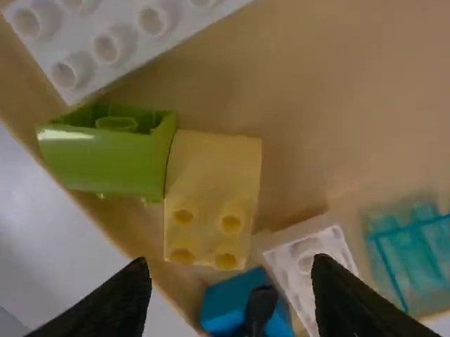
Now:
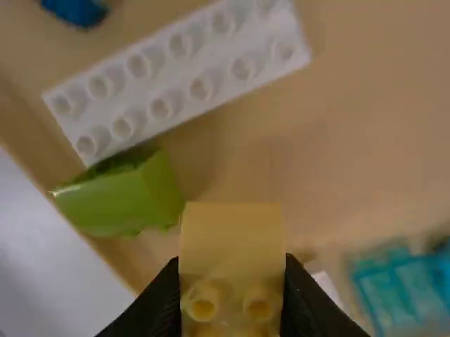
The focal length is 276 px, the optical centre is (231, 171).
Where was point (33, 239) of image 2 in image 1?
[11, 191]
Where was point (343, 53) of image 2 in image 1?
out of view
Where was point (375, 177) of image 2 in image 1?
[405, 120]
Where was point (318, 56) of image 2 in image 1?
out of view
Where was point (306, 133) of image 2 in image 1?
[328, 64]
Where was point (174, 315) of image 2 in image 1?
on the gripper
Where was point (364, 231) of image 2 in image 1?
[387, 185]
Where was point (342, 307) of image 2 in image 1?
[355, 270]
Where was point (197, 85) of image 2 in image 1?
out of view
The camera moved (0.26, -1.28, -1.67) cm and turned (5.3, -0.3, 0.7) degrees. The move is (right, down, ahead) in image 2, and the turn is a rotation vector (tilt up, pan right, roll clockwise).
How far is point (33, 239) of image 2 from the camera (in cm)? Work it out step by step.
Same point in image 1: (11, 191)
Lens distortion: small
Without the rotation = (11, 191) rotated by (-5.3, 0.3, -0.7) degrees = (11, 219)
Disparity in x = 11 - 33 = -22 px
Pixels from centre = 11 - 231 = -220 px
Depth = (focal length * move right - pixels from centre * move ahead) / disparity = (276 * 0.26 - (-220) * (-1.67)) / (-22) = (71.76 - 367.4) / (-22) = -295.64 / (-22) = 13.4 cm
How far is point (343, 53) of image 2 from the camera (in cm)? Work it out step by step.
Same point in image 1: out of view, so can't triangulate
Depth by eye ~ 10.4 cm
